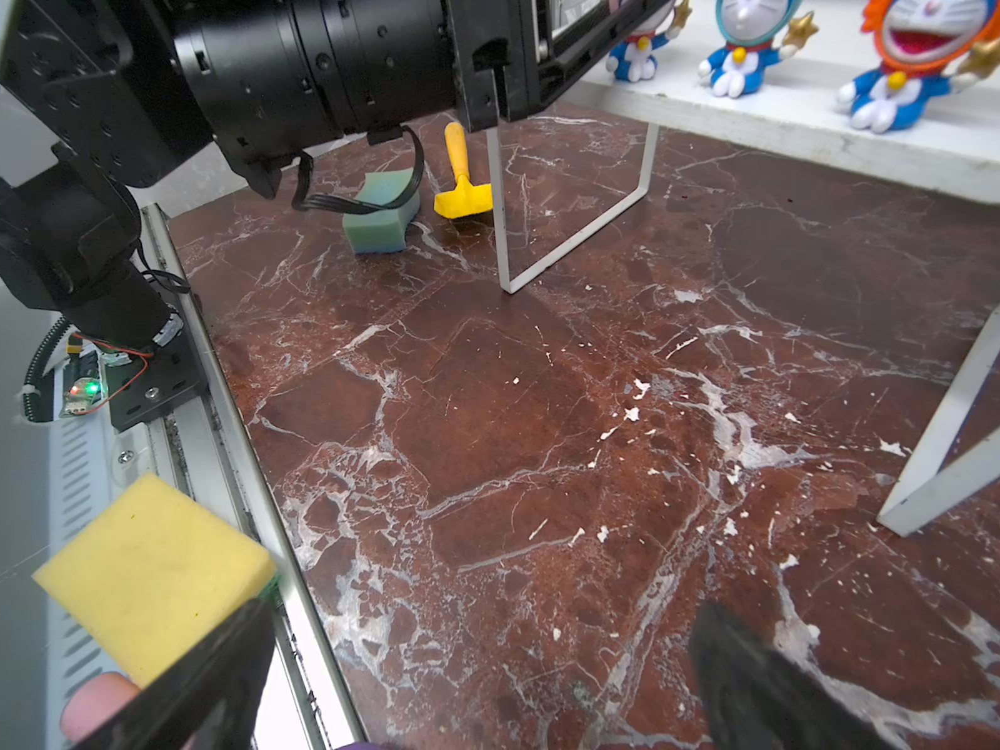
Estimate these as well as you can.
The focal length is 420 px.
By how much, and which way, is the green sponge seen at x=376, y=230 off to the side of the gripper? No need to be exact. Tell me briefly. Roughly 9 centimetres to the left.
Along the tool's up/down axis, how far is the green sponge seen at x=376, y=230 from the gripper's pointing line? No need to be exact. Tell me briefly. Estimate: 2 centimetres up.
What's the along-axis gap between the gripper tips and the green sponge seen at x=376, y=230? No need to be exact. Tell me briefly. About 38 centimetres along the axis.
